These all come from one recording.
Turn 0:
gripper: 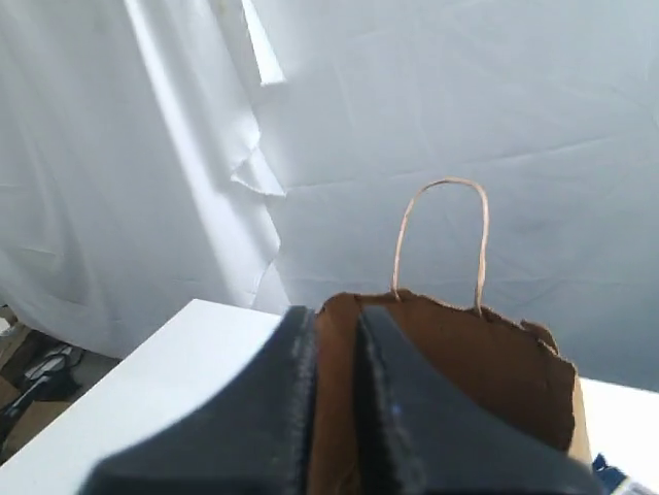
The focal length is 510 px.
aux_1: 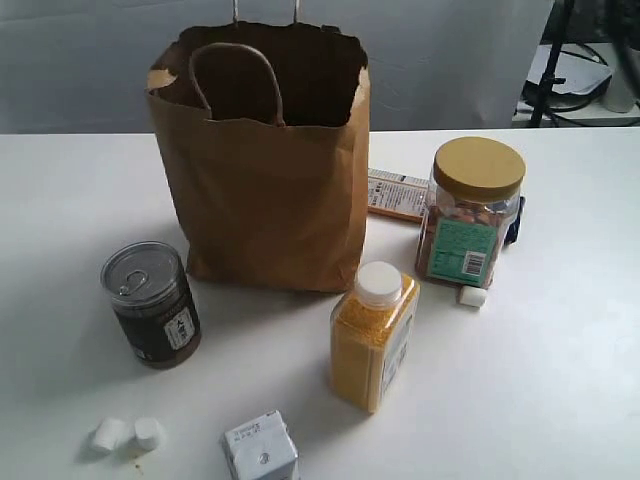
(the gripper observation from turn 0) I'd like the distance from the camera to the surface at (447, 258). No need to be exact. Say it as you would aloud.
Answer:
Ninety-nine centimetres.
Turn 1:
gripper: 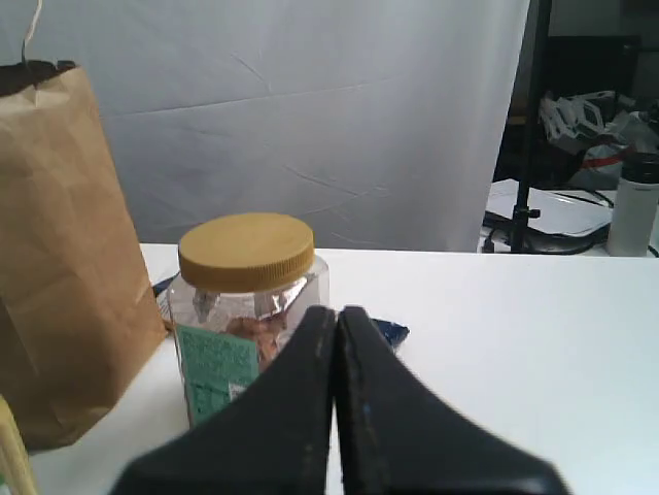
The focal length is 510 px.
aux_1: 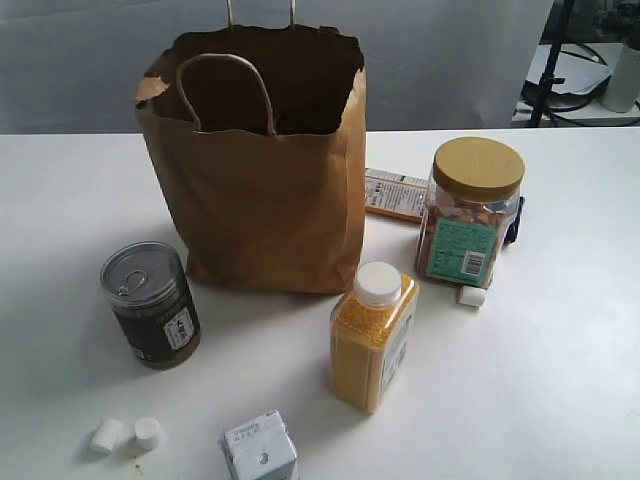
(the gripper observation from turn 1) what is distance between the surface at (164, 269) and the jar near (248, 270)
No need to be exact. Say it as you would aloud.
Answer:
Thirty-six centimetres.
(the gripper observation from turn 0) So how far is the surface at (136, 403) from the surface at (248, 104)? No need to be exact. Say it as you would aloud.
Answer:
Sixty centimetres.
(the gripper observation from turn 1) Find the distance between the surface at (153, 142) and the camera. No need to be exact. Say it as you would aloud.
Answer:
One hundred centimetres.
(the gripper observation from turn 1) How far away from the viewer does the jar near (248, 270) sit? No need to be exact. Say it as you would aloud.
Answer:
Thirty-two centimetres.
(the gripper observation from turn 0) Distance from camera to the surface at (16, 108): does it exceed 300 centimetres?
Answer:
No.
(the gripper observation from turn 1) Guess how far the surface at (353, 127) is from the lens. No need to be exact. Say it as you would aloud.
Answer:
Ninety-six centimetres.
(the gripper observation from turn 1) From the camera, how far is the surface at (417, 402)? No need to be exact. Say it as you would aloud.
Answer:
Seven centimetres.
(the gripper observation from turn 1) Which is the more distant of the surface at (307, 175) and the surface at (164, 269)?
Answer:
The surface at (307, 175).
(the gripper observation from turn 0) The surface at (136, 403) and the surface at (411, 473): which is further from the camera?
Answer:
The surface at (136, 403).
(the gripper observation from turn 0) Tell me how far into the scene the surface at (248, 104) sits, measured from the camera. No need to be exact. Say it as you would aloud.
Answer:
One hundred four centimetres.
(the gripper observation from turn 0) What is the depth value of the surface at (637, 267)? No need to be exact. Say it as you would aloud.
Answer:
Eighty-two centimetres.
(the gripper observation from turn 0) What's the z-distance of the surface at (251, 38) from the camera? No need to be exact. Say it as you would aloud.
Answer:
Ninety-one centimetres.
